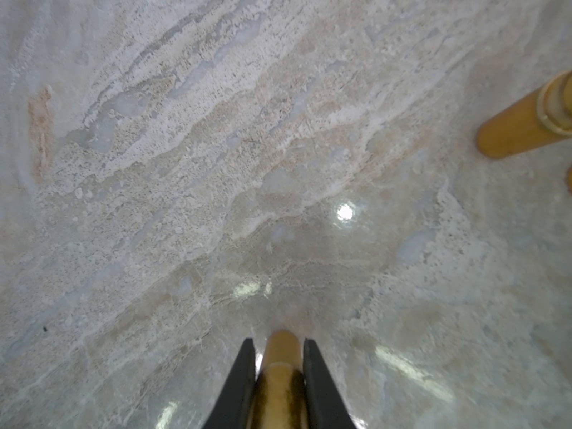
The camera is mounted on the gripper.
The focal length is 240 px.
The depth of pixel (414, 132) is 12 centimetres.
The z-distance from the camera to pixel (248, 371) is 8 centimetres.
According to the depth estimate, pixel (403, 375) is 12 centimetres from the camera.
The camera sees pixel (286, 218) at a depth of 13 centimetres.
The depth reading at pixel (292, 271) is 12 centimetres.
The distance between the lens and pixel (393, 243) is 12 centimetres.
